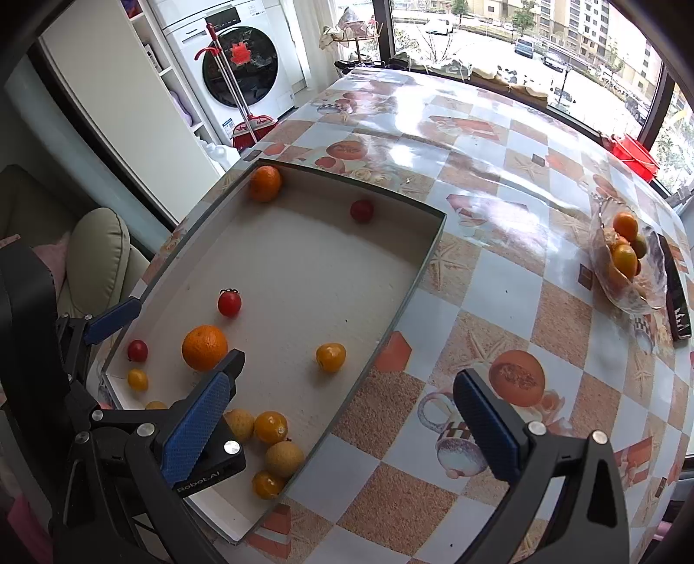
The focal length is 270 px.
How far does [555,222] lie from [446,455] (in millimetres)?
250

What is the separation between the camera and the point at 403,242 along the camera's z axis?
0.721 feet

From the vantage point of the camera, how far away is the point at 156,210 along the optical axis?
0.780 metres

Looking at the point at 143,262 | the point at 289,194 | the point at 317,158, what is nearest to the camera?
the point at 289,194

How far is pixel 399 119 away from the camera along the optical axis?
30.5cm

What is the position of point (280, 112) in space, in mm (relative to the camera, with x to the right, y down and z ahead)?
(-367, -1141, 1329)

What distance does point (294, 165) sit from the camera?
0.785 feet

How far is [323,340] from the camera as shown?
0.197 meters

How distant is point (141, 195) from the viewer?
69.7 cm

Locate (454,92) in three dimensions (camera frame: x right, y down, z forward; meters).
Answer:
(0.199, -0.358, 0.331)

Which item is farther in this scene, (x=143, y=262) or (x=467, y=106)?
(x=143, y=262)

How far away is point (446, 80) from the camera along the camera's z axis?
0.355 m

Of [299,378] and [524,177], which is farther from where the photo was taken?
[524,177]

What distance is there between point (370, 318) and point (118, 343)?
0.797 ft

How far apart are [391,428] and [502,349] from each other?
102mm

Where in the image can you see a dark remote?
(676, 295)

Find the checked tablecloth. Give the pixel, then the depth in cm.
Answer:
(499, 277), 19.5 cm

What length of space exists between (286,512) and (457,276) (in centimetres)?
22.8

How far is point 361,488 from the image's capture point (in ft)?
0.492
